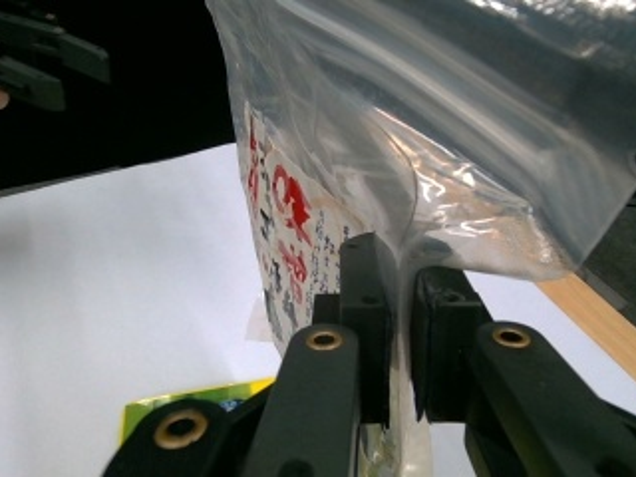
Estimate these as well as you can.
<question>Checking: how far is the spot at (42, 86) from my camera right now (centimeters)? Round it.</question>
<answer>Depth: 31 cm.</answer>
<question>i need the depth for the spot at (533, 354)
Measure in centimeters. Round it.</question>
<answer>Depth: 6 cm.</answer>
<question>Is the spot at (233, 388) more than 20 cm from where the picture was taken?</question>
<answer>yep</answer>
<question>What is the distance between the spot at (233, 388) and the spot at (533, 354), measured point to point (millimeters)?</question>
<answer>I get 329 mm.</answer>
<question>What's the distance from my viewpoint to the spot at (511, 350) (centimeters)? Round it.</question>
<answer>I'd say 6 cm.</answer>
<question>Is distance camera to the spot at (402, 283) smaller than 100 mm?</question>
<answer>yep</answer>
